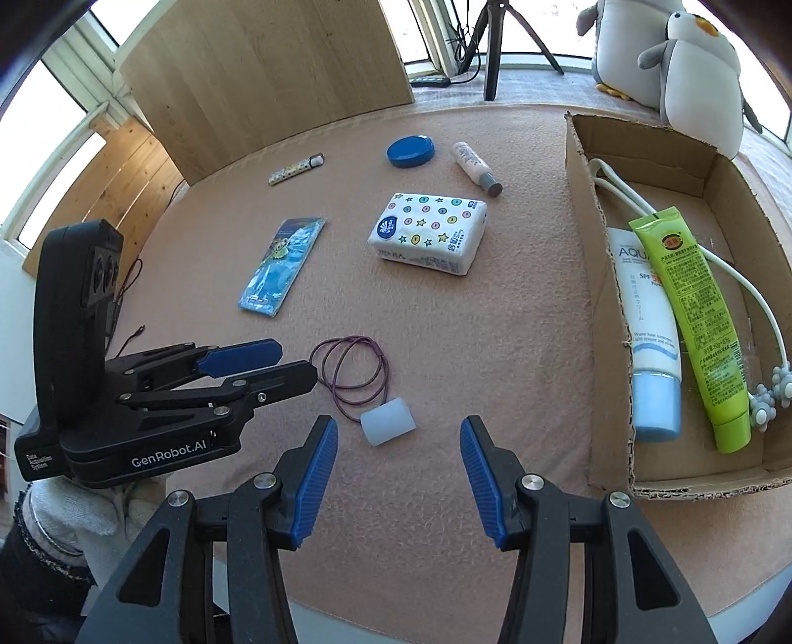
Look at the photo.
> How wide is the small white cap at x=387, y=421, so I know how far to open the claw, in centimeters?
2.1 centimeters
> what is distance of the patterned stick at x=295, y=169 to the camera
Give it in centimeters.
33.6 centimeters
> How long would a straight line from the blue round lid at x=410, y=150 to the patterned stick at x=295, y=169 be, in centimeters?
16.4 centimeters
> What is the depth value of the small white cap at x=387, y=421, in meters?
0.176 meters
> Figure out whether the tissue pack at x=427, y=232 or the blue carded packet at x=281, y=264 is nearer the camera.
The tissue pack
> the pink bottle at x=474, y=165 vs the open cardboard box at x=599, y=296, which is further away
The pink bottle
